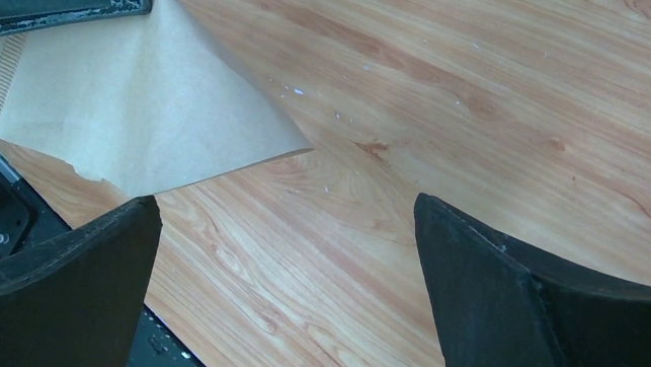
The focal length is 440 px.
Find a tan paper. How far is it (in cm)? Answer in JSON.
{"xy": [123, 94], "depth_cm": 16.0}
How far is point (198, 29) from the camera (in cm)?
14.5
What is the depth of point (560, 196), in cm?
25.5
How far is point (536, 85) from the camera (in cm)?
27.1
